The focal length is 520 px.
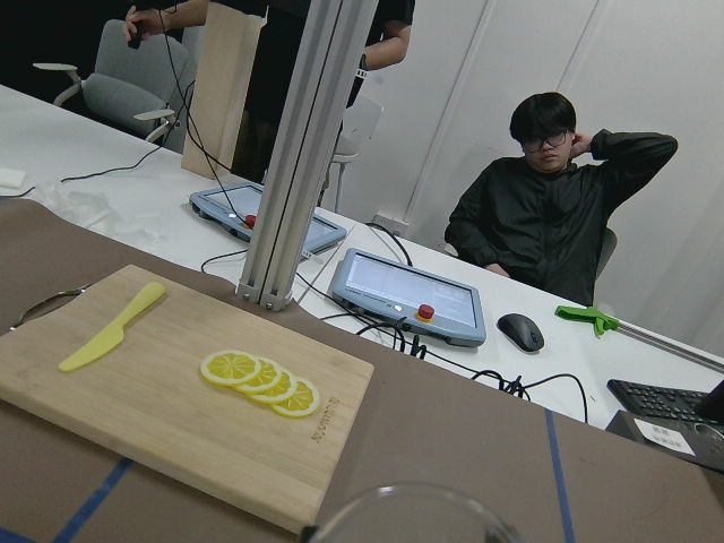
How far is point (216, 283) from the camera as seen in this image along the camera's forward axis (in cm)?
69.2

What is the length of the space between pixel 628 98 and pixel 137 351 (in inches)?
91.83

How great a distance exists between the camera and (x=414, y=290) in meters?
1.06

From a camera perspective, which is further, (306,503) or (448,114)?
(448,114)

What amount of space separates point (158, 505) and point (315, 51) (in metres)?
0.45

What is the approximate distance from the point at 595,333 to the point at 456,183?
1.43 meters

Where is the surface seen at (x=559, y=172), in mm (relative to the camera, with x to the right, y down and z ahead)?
(658, -327, 1758)

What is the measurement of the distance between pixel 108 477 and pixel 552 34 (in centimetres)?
235.2

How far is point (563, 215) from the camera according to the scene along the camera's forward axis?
1707 millimetres

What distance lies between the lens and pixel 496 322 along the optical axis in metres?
1.09

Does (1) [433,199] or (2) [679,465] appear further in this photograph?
(1) [433,199]

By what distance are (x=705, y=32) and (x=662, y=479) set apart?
2150 mm

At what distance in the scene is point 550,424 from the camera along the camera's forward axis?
656 millimetres

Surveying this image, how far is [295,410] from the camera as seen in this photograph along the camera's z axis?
20.02 inches

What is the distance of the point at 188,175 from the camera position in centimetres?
129.0

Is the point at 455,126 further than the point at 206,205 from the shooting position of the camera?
Yes

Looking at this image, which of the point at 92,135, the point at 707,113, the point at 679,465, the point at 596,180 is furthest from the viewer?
the point at 707,113

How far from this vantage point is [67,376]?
1.514ft

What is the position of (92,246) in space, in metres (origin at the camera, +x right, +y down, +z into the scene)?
(-0.358, -0.031, 0.690)

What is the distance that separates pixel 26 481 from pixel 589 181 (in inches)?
69.18

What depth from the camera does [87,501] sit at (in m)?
0.39

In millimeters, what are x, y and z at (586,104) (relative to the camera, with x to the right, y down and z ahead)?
(970, -718, 2273)

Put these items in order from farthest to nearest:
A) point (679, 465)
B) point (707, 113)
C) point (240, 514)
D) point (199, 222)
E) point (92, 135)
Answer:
point (707, 113)
point (92, 135)
point (199, 222)
point (679, 465)
point (240, 514)
